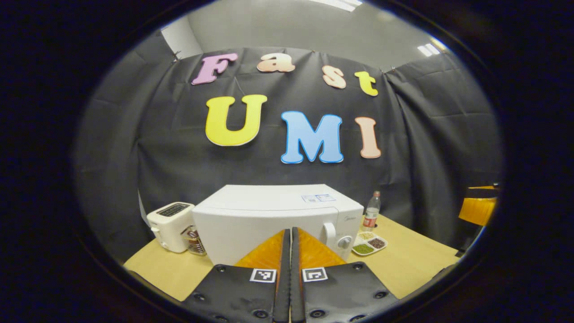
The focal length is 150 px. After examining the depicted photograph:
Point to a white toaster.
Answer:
(171, 224)

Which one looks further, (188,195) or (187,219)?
(188,195)

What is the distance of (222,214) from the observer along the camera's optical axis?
0.268 metres

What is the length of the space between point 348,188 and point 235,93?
920 millimetres

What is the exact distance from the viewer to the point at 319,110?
2.589ft

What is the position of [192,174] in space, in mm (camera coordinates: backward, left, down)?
(-640, 503, 61)

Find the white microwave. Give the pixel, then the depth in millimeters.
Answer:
(264, 215), 279 millimeters

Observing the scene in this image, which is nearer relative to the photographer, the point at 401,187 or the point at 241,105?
the point at 241,105

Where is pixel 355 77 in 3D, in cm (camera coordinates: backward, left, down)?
(-85.2, -54.8, -79.5)

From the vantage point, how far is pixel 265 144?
2.393ft

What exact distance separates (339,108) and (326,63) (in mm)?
467

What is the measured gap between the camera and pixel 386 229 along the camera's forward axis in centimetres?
52.7

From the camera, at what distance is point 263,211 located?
29.7cm

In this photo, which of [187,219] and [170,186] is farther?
[170,186]

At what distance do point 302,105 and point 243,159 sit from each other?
478mm

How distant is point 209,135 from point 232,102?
0.250m

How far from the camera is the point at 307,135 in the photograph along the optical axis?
768 millimetres

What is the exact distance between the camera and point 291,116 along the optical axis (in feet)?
2.486

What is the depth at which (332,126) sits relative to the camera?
79.5 centimetres
